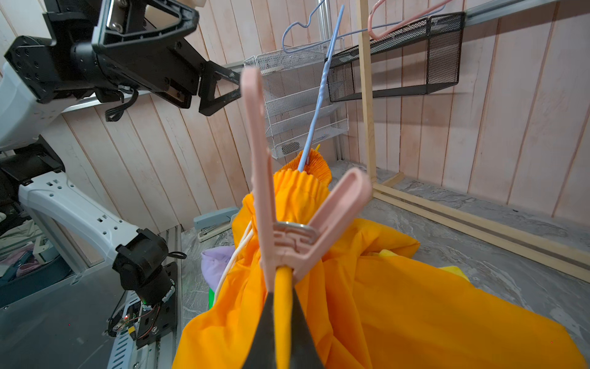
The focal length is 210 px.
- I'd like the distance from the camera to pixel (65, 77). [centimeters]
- 24.9cm.
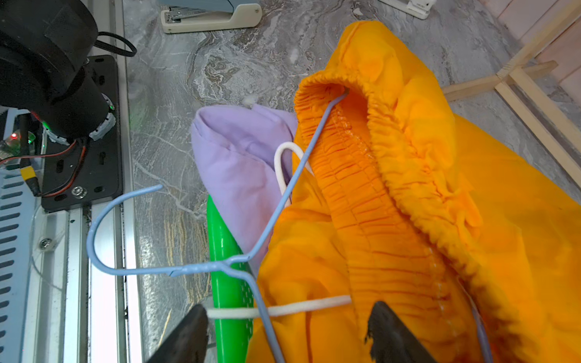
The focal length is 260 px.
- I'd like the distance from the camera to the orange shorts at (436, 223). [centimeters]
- 14.1cm.
